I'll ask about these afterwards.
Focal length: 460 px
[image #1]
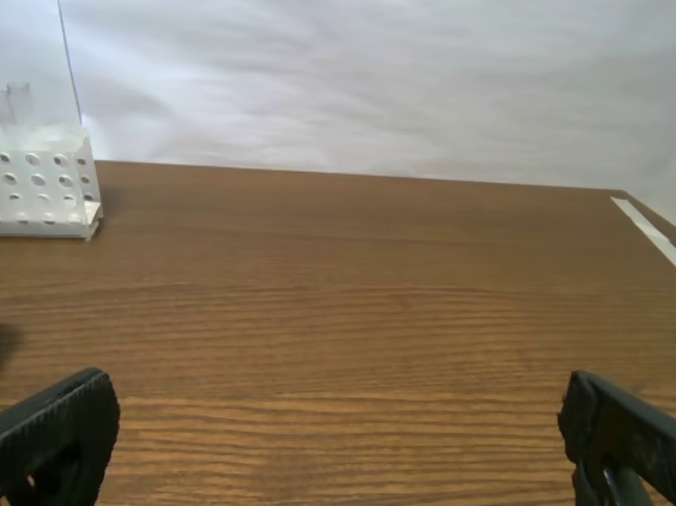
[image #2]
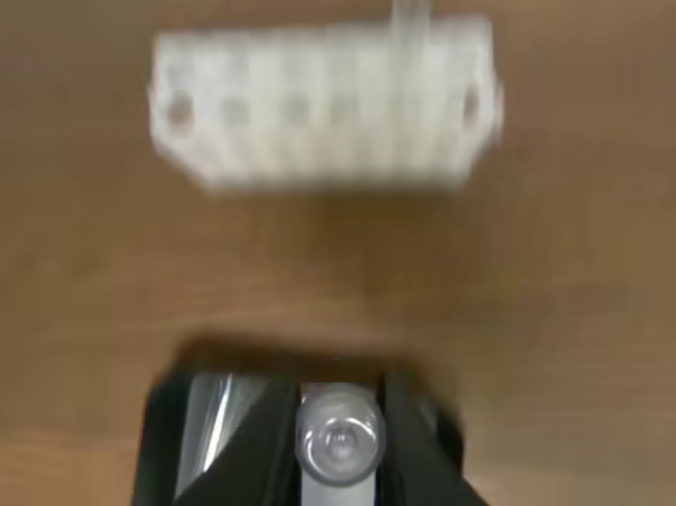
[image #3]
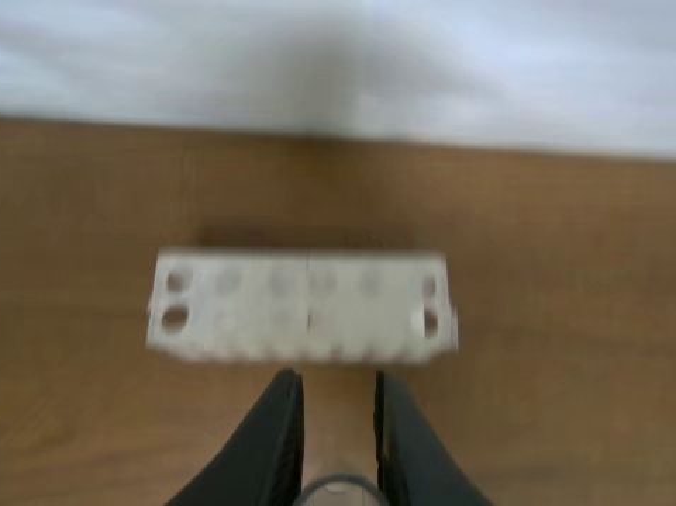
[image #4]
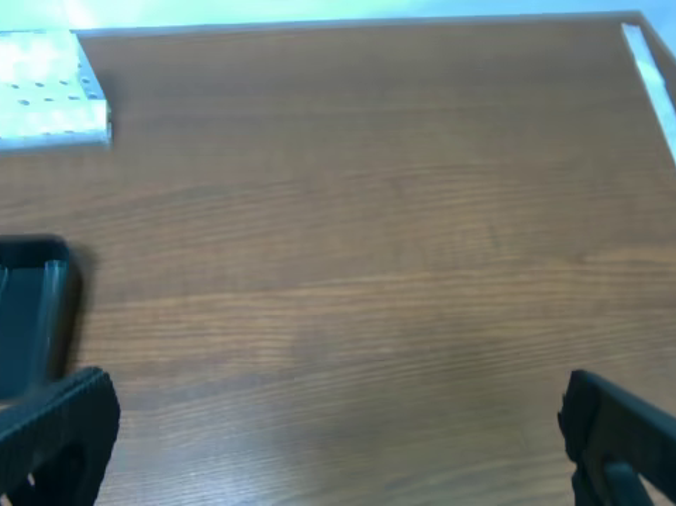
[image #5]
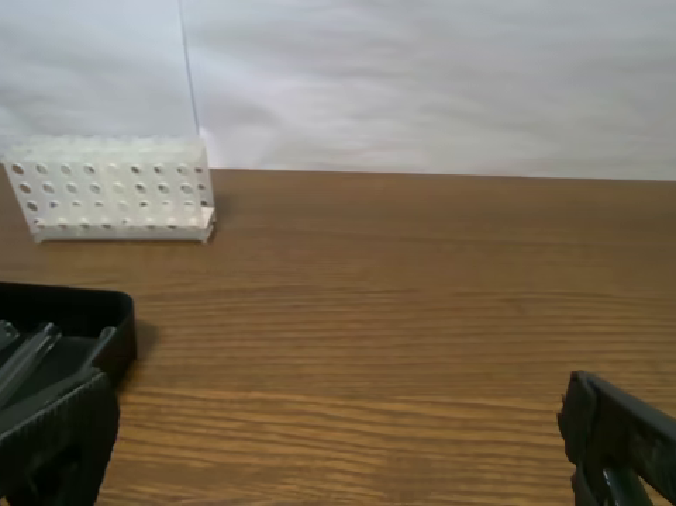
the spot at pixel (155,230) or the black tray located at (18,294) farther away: the spot at pixel (155,230)
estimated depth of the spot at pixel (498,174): 62.1 centimetres
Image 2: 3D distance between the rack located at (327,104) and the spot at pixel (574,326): 20.9 centimetres
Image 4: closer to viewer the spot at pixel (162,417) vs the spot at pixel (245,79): the spot at pixel (162,417)
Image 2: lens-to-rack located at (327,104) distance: 24.0 centimetres
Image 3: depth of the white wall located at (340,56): 33.6 centimetres
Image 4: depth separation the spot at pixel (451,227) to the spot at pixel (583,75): 11.4 centimetres
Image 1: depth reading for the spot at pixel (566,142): 65.1 centimetres
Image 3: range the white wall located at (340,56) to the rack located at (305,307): 18.7 centimetres
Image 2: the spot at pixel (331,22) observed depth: 34.5 centimetres
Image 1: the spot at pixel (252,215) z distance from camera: 50.9 centimetres
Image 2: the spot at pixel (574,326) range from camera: 29.7 centimetres
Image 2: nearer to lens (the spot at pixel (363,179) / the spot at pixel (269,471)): the spot at pixel (269,471)
